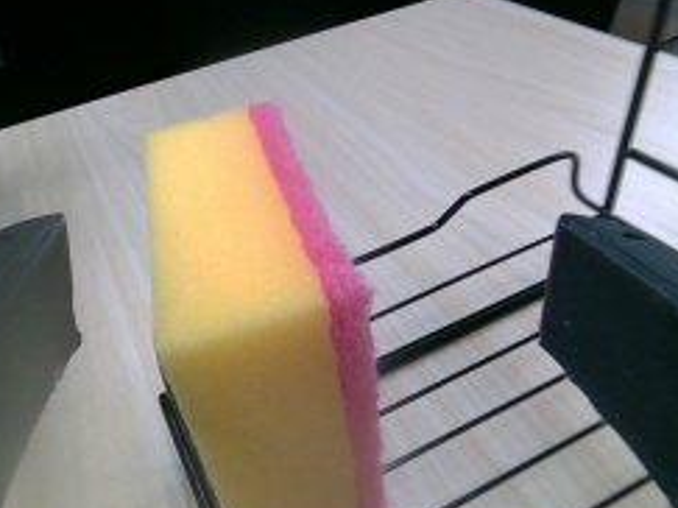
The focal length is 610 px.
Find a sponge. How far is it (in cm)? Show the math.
Position in the image: (263, 325)
Edges: (154, 336), (368, 320)
Size in pixels = √((368 - 154)² + (336 - 320)²) = 215 px
Actual size ≈ 3.1 cm
Depth = focal length × actual size / size in pixels = 610 × 3.1 / 215 = 8.8 cm
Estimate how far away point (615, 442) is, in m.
0.207
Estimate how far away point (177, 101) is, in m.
0.484
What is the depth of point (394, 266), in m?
0.292
